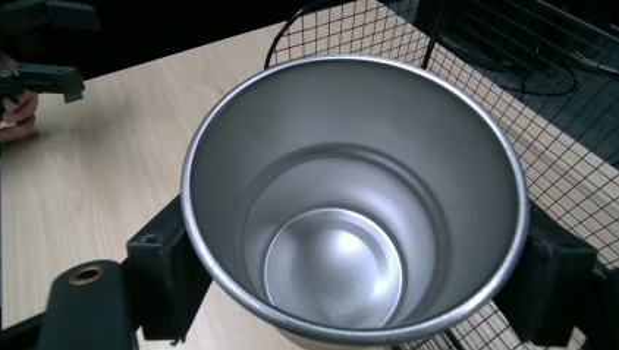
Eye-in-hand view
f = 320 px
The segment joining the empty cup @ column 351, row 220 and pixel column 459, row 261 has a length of 47 mm.
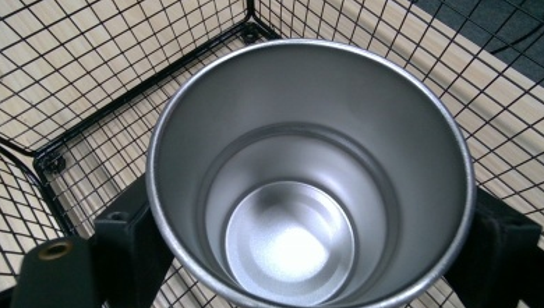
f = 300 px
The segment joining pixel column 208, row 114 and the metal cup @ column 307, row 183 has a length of 53 mm.
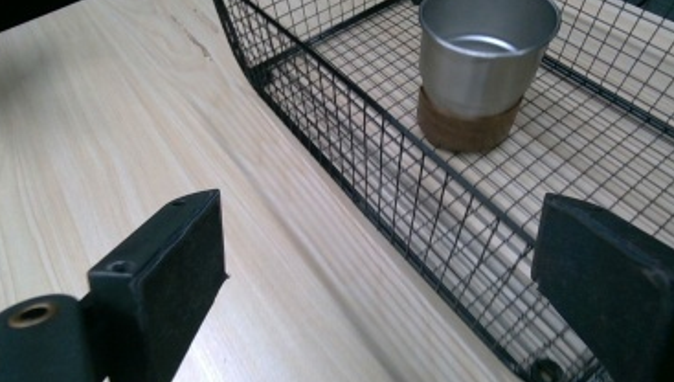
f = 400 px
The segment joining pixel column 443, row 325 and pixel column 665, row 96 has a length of 247 mm.
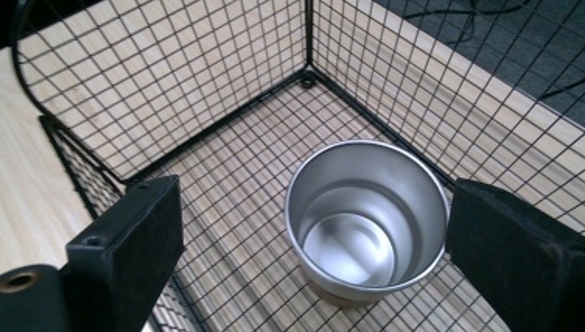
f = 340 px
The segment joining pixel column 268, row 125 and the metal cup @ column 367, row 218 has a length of 122 mm.
